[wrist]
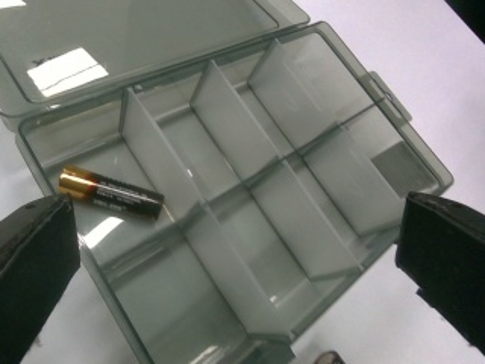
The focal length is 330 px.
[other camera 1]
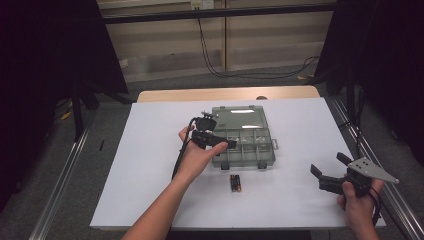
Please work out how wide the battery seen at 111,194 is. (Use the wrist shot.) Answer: About 0.6 inches
